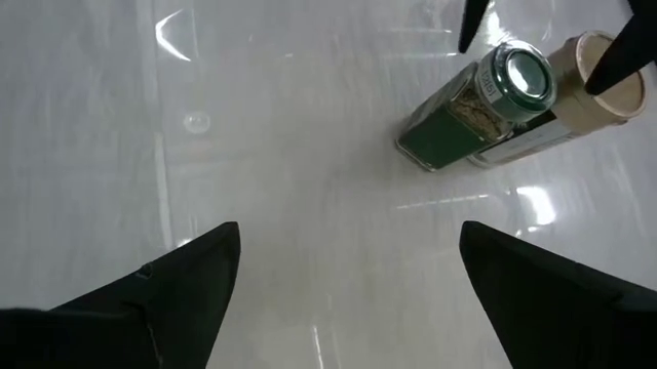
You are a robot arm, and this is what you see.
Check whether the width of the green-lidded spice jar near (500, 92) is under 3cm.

no

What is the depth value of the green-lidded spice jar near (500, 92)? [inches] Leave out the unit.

6.9

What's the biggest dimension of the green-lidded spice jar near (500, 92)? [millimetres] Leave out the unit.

110

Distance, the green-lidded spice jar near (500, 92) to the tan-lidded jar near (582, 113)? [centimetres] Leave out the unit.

6.2

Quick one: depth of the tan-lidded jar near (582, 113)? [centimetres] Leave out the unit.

19.3

